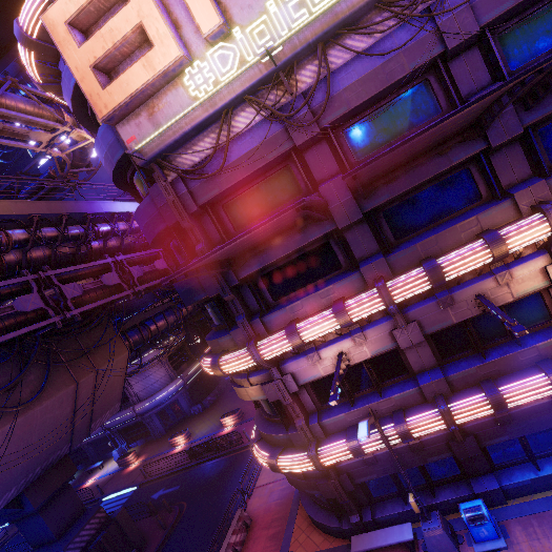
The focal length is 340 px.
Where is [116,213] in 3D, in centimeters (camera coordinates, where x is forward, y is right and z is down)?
(2043, -928, -362)

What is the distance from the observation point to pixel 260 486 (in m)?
20.3

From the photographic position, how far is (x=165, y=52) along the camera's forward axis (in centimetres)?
986

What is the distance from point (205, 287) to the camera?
41.9 ft

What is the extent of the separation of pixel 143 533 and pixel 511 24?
103 feet

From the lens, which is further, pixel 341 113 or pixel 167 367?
pixel 167 367

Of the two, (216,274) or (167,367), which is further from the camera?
(167,367)

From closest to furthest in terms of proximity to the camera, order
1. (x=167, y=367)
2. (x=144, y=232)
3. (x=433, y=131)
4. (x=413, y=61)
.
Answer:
1. (x=433, y=131)
2. (x=413, y=61)
3. (x=144, y=232)
4. (x=167, y=367)

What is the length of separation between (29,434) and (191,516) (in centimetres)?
1099

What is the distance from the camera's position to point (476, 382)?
11.1 m

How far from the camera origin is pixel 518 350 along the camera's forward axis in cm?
1054

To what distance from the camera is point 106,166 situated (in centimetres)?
1403

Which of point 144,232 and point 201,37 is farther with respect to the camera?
point 144,232

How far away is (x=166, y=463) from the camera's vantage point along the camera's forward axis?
101ft

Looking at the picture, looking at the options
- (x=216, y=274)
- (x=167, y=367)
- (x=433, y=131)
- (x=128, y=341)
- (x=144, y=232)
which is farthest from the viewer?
(x=167, y=367)

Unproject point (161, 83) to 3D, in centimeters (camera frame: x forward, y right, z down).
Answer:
(1047, -340, -576)

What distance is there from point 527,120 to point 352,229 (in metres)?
5.79

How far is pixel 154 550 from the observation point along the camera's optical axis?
2001 centimetres

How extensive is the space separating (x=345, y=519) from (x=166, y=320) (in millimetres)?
22281

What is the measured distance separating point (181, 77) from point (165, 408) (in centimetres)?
3676

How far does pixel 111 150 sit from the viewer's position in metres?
13.0

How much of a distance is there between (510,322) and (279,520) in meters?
15.4

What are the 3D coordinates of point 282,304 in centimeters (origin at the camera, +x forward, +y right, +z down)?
(1267, 27, 107)
